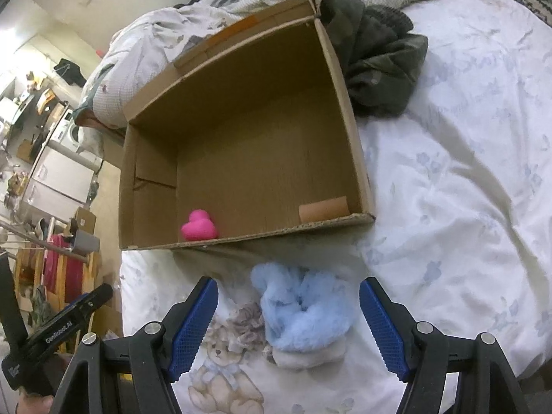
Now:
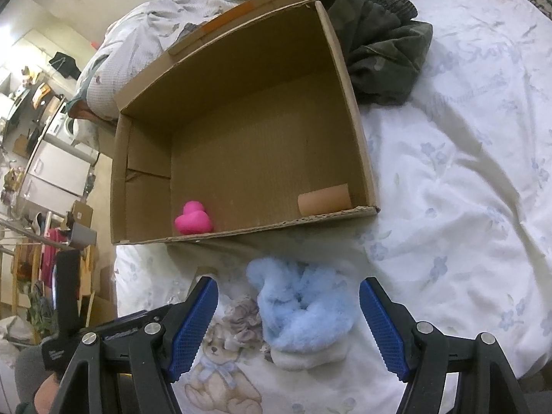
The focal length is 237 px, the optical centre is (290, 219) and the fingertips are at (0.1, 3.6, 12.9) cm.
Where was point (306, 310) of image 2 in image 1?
[306, 312]
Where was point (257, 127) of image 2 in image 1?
[260, 139]
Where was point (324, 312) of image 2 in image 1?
[323, 314]
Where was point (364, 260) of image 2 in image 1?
[361, 265]
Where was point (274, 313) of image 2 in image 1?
[276, 315]
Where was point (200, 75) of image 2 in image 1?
[205, 89]
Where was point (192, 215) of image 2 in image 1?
[198, 223]
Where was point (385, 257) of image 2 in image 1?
[381, 261]
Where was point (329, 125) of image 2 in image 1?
[328, 138]
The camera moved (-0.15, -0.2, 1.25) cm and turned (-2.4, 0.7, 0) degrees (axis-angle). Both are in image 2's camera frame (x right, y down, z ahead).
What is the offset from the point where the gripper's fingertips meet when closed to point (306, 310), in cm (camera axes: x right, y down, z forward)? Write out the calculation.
Match in image 1: (306, 312)
Lens distortion: small
With the camera's turn undone = (306, 312) rotated by (2.4, -0.7, 0) degrees = (303, 301)
Shift in y = 301 − 310 = -9 px, too small to triangulate
Depth by eye ≈ 16.1 cm
Right of the camera ≈ 1.2 cm
Down from the camera ≈ 6.6 cm
Offset = (right, down, depth) − fingertips = (1.2, 6.6, 16.1) − (0.1, 3.6, 12.9) = (1.1, 3.0, 3.2) cm
Between the fingers? no
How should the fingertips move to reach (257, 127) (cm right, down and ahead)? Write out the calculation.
Match in image 1: (260, 139)
Lens distortion: small
With the camera's turn undone = (260, 139) rotated by (2.4, -0.7, 0) degrees = (257, 128)
Shift in y = 128 − 127 = 1 px, too small to triangulate
Depth by eye ≈ 26.7 cm
Right of the camera ≈ -4.0 cm
Down from the camera ≈ -11.1 cm
Offset = (right, down, depth) − fingertips = (-4.0, -11.1, 26.7) − (0.1, 3.6, 12.9) = (-4.1, -14.7, 13.8) cm
Between the fingers? no
